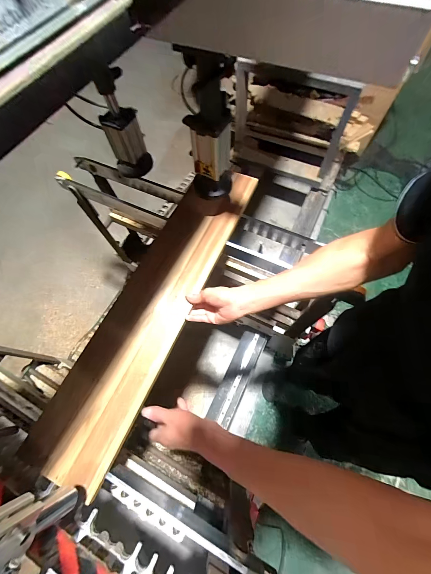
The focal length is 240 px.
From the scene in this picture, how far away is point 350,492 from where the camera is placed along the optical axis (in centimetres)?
26.4

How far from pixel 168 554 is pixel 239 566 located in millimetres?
176

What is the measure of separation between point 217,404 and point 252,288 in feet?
2.667

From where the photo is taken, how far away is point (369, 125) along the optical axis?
1.629 m

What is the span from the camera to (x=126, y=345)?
51.9 cm

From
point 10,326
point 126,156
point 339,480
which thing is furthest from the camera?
point 10,326

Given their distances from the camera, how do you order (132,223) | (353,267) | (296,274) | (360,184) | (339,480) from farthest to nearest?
1. (360,184)
2. (132,223)
3. (296,274)
4. (353,267)
5. (339,480)

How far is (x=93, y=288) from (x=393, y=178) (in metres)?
2.466

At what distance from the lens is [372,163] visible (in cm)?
208.3

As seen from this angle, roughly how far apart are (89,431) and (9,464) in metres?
0.156

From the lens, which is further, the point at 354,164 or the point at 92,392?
the point at 354,164

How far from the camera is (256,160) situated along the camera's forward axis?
1.698m

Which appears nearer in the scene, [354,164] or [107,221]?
[107,221]

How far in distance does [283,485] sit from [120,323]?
408 millimetres

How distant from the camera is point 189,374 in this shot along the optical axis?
1.398 m

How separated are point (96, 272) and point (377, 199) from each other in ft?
7.096

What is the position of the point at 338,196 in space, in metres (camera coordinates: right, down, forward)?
(0.916, -0.675, 1.826)

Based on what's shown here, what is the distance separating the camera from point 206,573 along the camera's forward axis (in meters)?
0.477

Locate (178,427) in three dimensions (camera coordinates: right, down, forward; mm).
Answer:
(-59, 224, 388)

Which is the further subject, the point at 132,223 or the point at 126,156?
the point at 132,223

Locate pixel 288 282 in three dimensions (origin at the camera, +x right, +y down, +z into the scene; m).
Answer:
(0.135, -0.008, 0.454)

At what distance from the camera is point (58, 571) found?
30.4cm

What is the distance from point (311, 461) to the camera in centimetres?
31.1
